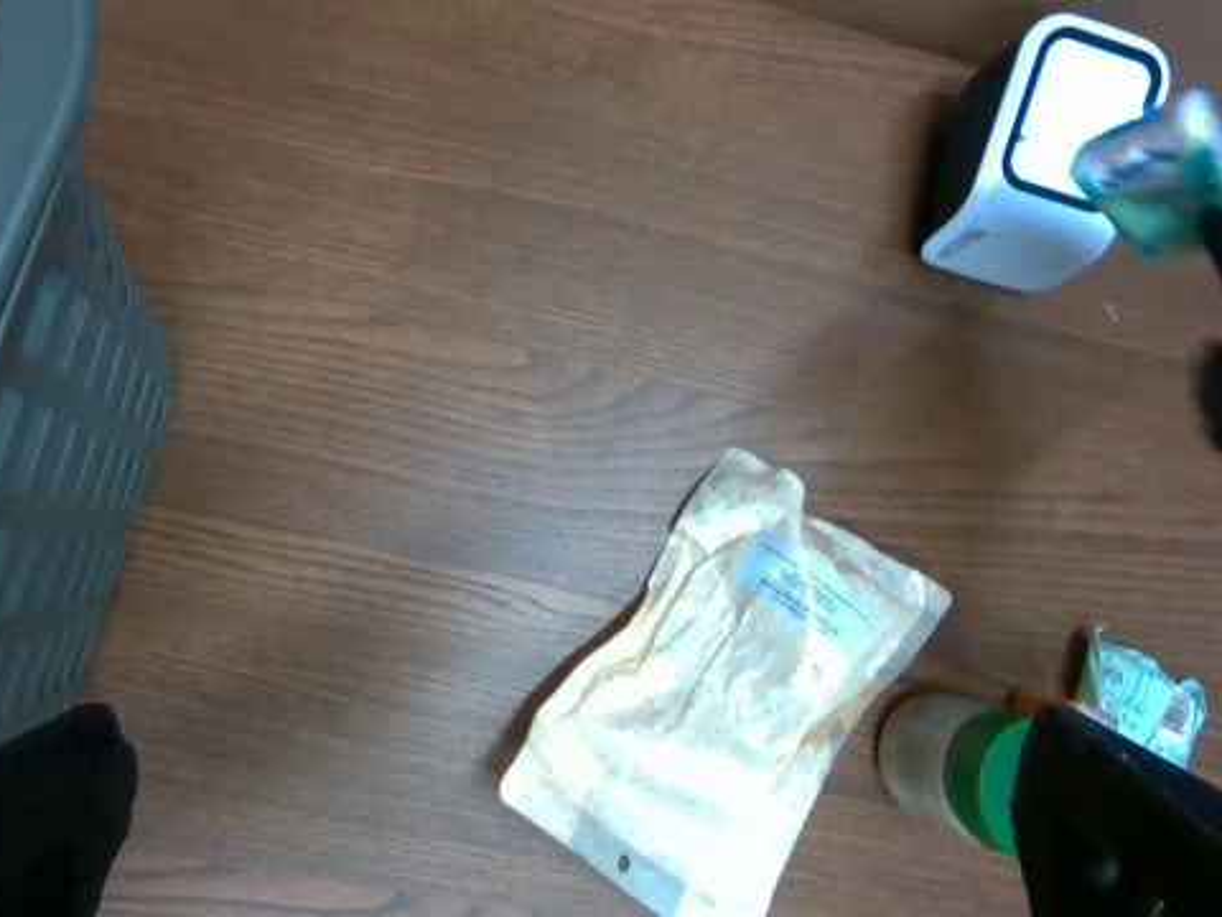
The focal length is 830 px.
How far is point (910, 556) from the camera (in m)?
0.472
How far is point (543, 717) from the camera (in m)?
0.403
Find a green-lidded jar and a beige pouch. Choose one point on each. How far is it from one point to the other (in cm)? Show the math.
Green-lidded jar: pixel (953, 739), depth: about 38.5 cm
Beige pouch: pixel (675, 755), depth: about 41.0 cm
Gap in the image plane: about 12.7 cm
Depth gap = 41.0 - 38.5 = 2.5 cm
Straight-line distance = sqrt(gap in the image plane^2 + depth gap^2) = sqrt(12.7^2 + 2.5^2) = 12.9 cm
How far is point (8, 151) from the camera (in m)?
0.165
